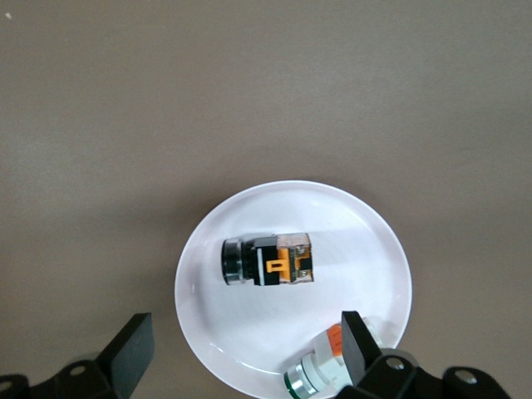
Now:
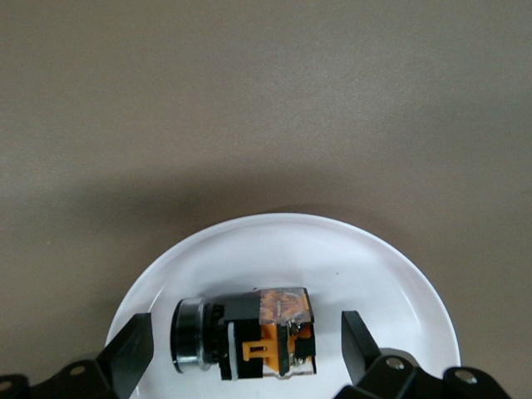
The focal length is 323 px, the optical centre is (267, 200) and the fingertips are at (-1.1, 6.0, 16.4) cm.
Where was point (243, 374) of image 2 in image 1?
[268, 282]
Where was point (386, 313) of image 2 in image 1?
[362, 251]
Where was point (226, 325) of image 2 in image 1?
[256, 250]
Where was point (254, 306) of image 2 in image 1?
[273, 241]
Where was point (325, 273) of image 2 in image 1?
[320, 222]
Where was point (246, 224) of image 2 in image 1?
[266, 188]
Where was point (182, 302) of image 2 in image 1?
[226, 241]
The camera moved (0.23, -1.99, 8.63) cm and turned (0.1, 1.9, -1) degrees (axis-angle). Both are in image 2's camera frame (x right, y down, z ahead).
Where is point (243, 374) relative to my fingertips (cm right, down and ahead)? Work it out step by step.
Match in image 1: (268, 282)
Lens distortion: small
Corrected for the turn = (268, 282) rotated by (-0.1, -1.9, 1) degrees = (256, 283)
Disparity in y = 283 - 374 = -91 px
Pixels from centre = 283 - 200 = 83 px
Depth = (focal length * move down - pixels from centre * move ahead) / disparity = (323 * (-1.99) - 83 * 8.63) / (-91) = (-642.77 - 716.29) / (-91) = -1359.06 / (-91) = 14.9 cm
Right of the camera = (x - centre x) * depth / focal length = (243 - 267) * 14.9 / 323 = -1.1 cm
Down from the camera = (y - centre y) * depth / focal length = (374 - 200) * 14.9 / 323 = 8.0 cm
Offset = (right, down, depth) - fingertips = (-1.1, 8.0, 14.9) - (-1.1, 6.0, 16.4) = (0.0, 2.0, -1.5) cm
Between the fingers? no
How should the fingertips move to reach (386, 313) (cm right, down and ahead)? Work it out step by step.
Match in image 1: (362, 251)
Lens distortion: small
Corrected for the turn = (362, 251) rotated by (-0.1, -1.9, 1) degrees = (350, 253)
Disparity in y = 253 - 313 = -60 px
Pixels from centre = 253 - 200 = 53 px
Depth = (focal length * move down - pixels from centre * move ahead) / disparity = (323 * (-1.99) - 53 * 8.63) / (-60) = (-642.77 - 457.39) / (-60) = -1100.16 / (-60) = 18.3 cm
Right of the camera = (x - centre x) * depth / focal length = (386 - 267) * 18.3 / 323 = 6.7 cm
Down from the camera = (y - centre y) * depth / focal length = (313 - 200) * 18.3 / 323 = 6.4 cm
Offset = (right, down, depth) - fingertips = (6.7, 6.4, 18.3) - (-1.1, 6.0, 16.4) = (7.8, 0.4, 1.9) cm
Between the fingers? no
